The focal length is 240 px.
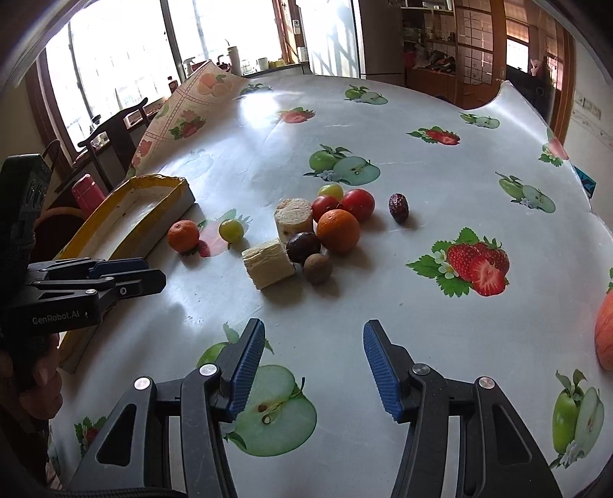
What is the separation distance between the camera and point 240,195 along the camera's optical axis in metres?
0.276

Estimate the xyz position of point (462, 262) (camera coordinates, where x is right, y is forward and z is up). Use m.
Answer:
(0.121, 0.163, 0.002)

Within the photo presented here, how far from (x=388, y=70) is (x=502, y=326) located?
71.90 inches

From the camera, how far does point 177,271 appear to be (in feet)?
0.703

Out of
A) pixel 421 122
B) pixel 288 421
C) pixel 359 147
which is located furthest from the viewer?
pixel 421 122

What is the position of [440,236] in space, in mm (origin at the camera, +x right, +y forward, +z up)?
(113, 186, 25)

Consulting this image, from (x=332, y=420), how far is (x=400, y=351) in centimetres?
6.3

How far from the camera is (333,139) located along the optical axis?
311mm

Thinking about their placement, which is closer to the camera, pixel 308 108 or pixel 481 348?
pixel 481 348

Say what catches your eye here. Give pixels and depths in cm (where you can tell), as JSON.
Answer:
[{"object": "brown longan", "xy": [317, 268], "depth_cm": 16.9}, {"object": "red flask", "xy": [86, 193]}, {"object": "red date", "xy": [398, 207], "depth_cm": 19.7}, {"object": "dark plum", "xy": [302, 246], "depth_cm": 18.3}]

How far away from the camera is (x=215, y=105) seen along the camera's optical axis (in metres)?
0.434

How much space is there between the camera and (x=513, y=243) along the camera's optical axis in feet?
0.526

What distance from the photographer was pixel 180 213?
272mm

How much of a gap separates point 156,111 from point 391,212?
1.433 m

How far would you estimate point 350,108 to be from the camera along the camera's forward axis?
0.368 metres

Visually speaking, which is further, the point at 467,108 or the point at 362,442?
the point at 467,108

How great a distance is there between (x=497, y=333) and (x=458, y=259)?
0.070 metres

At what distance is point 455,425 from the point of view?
0.092 meters
